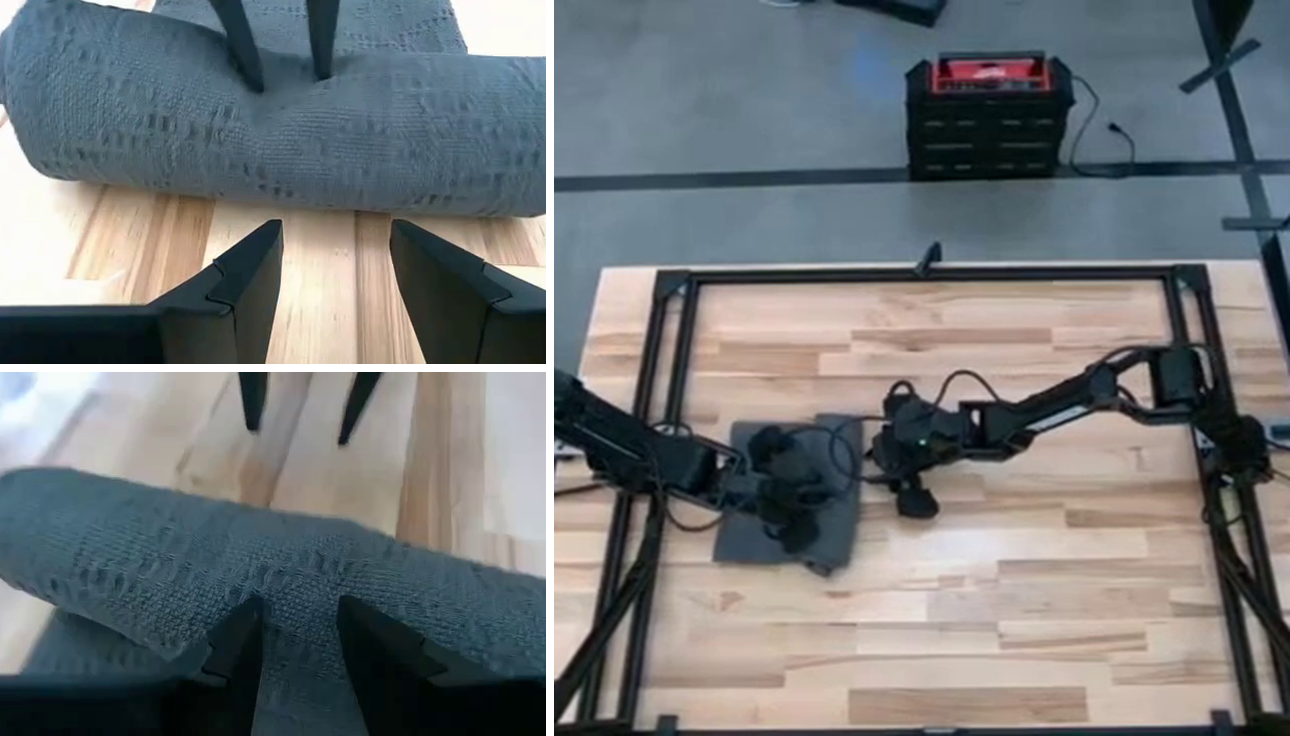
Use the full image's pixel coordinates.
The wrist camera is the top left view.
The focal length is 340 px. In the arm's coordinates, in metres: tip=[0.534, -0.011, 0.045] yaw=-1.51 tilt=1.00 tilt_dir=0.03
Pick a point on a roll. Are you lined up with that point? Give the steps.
Roll: at (289, 124)
Spot straight below the gripper: (330, 286)
Offset right in the image: about -0.018 m
Offset up in the image: about 0.046 m
Image right, in the arm's axes = (cos(yaw), sin(yaw)) = (cos(-1.51), sin(-1.51)) = (0.061, -0.998)
Image up, in the arm's axes = (-sin(yaw), cos(yaw)) = (0.998, 0.061)
Move = offset right * image right + offset up * image up = -0.018 * (0.061, -0.998) + 0.046 * (0.998, 0.061) = (0.045, 0.021) m
New position = tip + move = (0.534, -0.011) + (0.045, 0.021) = (0.579, 0.010) m
Distance to move = sqrt(0.045^2 + 0.021^2) = 0.050 m
Lined up (within 0.02 m)? 0.050 >= 0.02, so no
